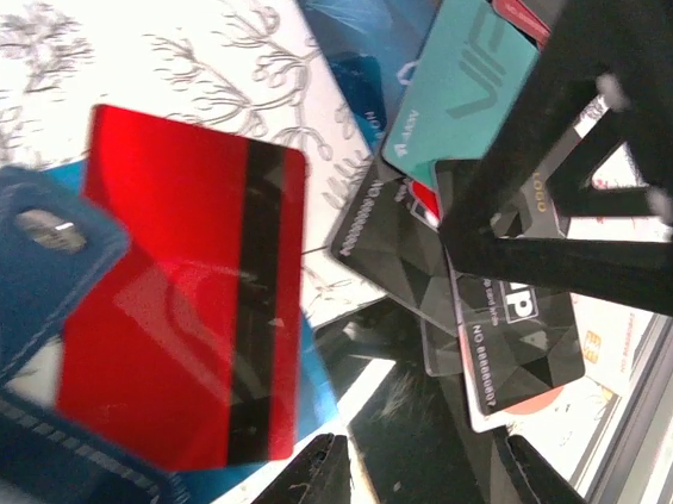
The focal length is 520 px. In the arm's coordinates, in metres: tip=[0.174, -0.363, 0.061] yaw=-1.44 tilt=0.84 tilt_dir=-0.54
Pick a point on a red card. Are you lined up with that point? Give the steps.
Red card: pixel (181, 331)
Spot straight below the gripper: (311, 437)
Gap right in the picture ≈ -0.035 m
Gap up in the picture ≈ 0.027 m
Picture right, in the arm's axes = (cos(yaw), sin(yaw)) = (cos(-1.44), sin(-1.44)) = (0.130, -0.991)
Picture up, in the arm's axes = (-sin(yaw), cos(yaw)) = (0.991, 0.130)
Move = gap right × picture right + gap up × picture up = -0.035 × (0.130, -0.991) + 0.027 × (0.991, 0.130) = (0.022, 0.038) m
Target = tip + move = (0.174, -0.363) + (0.022, 0.038) = (0.196, -0.325) m
Distance to move = √(0.022² + 0.038²) = 0.044 m
Lined up (within 0.02 m)? 0.044 ≥ 0.02, so no
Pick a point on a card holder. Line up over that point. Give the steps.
Card holder: pixel (48, 246)
Spot straight below the gripper: (311, 437)
Gap right in the picture ≈ -0.061 m
Gap up in the picture ≈ 0.039 m
Picture right, in the arm's axes = (cos(yaw), sin(yaw)) = (cos(-1.44), sin(-1.44)) = (0.130, -0.991)
Picture up, in the arm's axes = (-sin(yaw), cos(yaw)) = (0.991, 0.130)
Move = gap right × picture right + gap up × picture up = -0.061 × (0.130, -0.991) + 0.039 × (0.991, 0.130) = (0.031, 0.066) m
Target = tip + move = (0.174, -0.363) + (0.031, 0.066) = (0.205, -0.297) m
Distance to move = √(0.031² + 0.066²) = 0.073 m
Lined up to begin with (within 0.02 m)? 0.073 ≥ 0.02, so no
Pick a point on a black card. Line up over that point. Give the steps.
Black card: pixel (384, 242)
Spot straight below the gripper: (311, 437)
Gap right in the picture ≈ 0.021 m
Gap up in the picture ≈ 0.056 m
Picture right, in the arm's axes = (cos(yaw), sin(yaw)) = (cos(-1.44), sin(-1.44)) = (0.130, -0.991)
Picture up, in the arm's axes = (-sin(yaw), cos(yaw)) = (0.991, 0.130)
Move = gap right × picture right + gap up × picture up = 0.021 × (0.130, -0.991) + 0.056 × (0.991, 0.130) = (0.058, -0.014) m
Target = tip + move = (0.174, -0.363) + (0.058, -0.014) = (0.232, -0.377) m
Distance to move = √(0.058² + (-0.014)²) = 0.060 m
Lined up to begin with (within 0.02 m)? 0.060 ≥ 0.02, so no
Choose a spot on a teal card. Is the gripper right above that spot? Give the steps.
Teal card: pixel (475, 61)
Spot straight below the gripper: (311, 437)
Gap right in the picture ≈ 0.059 m
Gap up in the picture ≈ 0.129 m
Picture right, in the arm's axes = (cos(yaw), sin(yaw)) = (cos(-1.44), sin(-1.44)) = (0.130, -0.991)
Picture up, in the arm's axes = (-sin(yaw), cos(yaw)) = (0.991, 0.130)
Move = gap right × picture right + gap up × picture up = 0.059 × (0.130, -0.991) + 0.129 × (0.991, 0.130) = (0.136, -0.042) m
Target = tip + move = (0.174, -0.363) + (0.136, -0.042) = (0.310, -0.405) m
Distance to move = √(0.136² + (-0.042)²) = 0.142 m
Lined up (within 0.02 m)? 0.142 ≥ 0.02, so no
